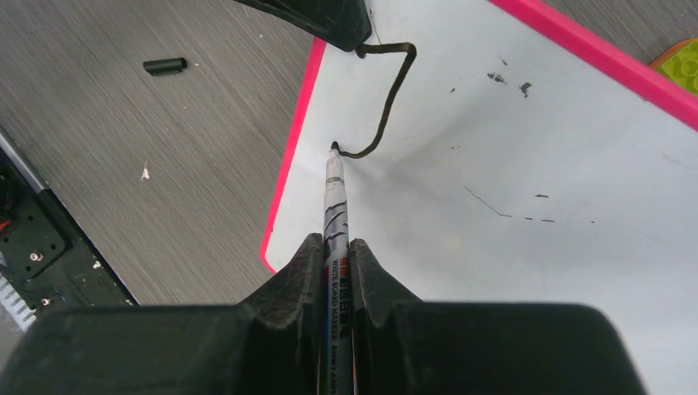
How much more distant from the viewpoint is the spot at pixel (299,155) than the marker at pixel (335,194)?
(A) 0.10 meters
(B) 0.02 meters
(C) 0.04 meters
C
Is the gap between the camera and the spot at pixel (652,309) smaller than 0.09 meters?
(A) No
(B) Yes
A
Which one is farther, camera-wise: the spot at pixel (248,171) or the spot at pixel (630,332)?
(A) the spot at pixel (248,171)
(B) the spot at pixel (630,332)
A
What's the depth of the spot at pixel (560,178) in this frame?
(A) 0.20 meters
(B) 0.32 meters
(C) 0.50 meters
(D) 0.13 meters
D
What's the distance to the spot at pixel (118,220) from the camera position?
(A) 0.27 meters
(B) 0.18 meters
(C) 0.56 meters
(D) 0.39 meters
D
